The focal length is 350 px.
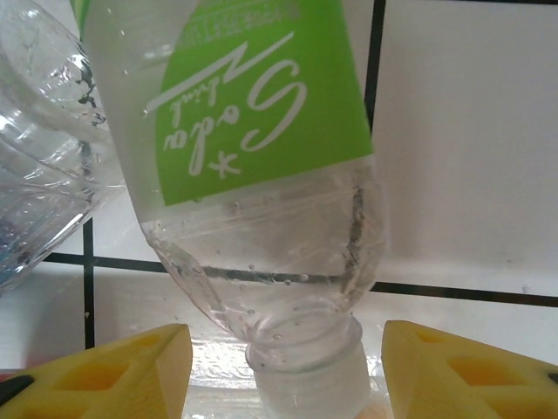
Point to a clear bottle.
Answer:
(44,157)

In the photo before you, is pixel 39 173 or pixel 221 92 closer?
pixel 221 92

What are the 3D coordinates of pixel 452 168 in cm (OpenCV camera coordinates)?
(6.0, -1.5, 11.8)

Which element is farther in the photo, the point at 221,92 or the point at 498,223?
the point at 498,223

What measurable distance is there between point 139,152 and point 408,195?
0.090 m

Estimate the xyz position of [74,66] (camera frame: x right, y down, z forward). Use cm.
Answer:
(-7.2, -5.1, 12.0)

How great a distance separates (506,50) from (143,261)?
0.145 metres

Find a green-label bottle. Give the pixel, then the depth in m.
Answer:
[254,122], 0.061 m

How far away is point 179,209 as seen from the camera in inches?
2.53

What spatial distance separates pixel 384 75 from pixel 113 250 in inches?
4.55

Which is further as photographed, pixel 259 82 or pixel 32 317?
pixel 32 317

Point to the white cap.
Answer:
(314, 397)

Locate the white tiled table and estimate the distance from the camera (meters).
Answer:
[462, 131], 0.116 meters

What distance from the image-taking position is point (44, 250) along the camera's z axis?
131mm

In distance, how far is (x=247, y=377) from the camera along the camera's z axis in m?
0.134

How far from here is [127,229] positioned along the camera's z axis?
0.128m

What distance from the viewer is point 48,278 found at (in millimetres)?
133

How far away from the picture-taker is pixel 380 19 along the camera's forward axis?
0.367 ft

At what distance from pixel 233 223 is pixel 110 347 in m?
0.041

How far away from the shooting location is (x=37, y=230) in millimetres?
130

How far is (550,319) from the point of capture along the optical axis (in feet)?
0.406
